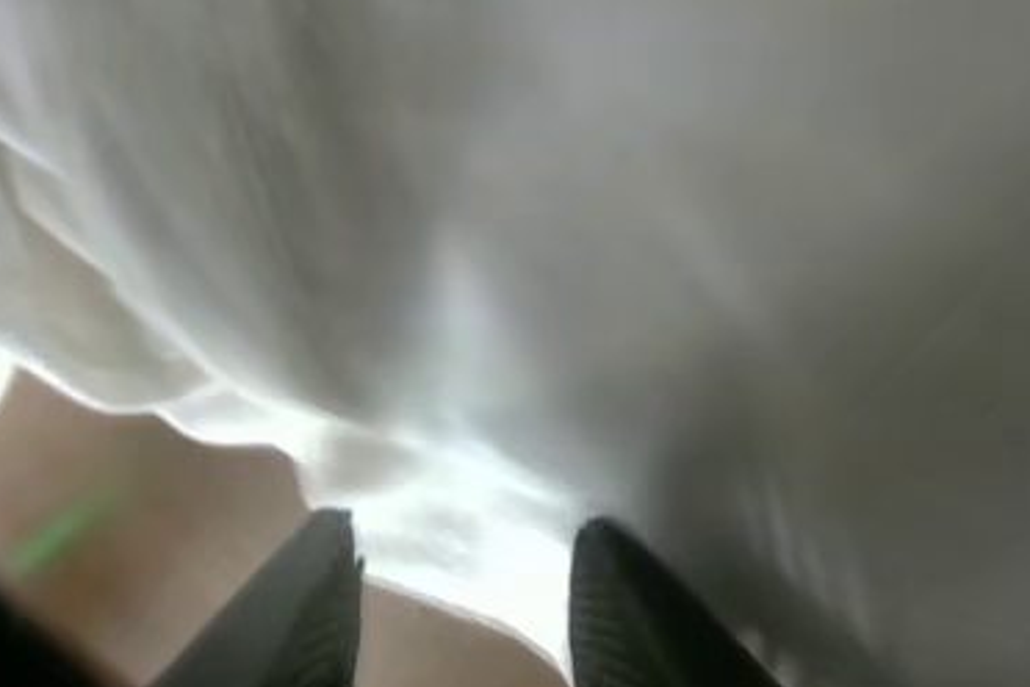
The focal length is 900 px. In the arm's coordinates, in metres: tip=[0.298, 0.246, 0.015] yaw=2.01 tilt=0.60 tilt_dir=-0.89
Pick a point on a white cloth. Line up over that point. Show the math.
White cloth: at (657, 128)
Where the gripper would land: (537, 463)
Offset right in the picture ≈ 0.009 m
Offset up in the picture ≈ 0.045 m
Picture right, in the arm's axes = (cos(yaw), sin(yaw)) = (cos(2.01), sin(2.01)) = (-0.425, 0.905)
Picture up, in the arm's axes = (-sin(yaw), cos(yaw)) = (-0.905, -0.425)
Move = offset right * picture right + offset up * picture up = 0.009 * (-0.425, 0.905) + 0.045 * (-0.905, -0.425) = (-0.045, -0.011) m
New position = tip + move = (0.298, 0.246) + (-0.045, -0.011) = (0.253, 0.235) m
Distance to move = sqrt((-0.045)^2 + (-0.011)^2) = 0.046 m
Lined up before moving (within 0.02 m)? 0.046 >= 0.02, so no
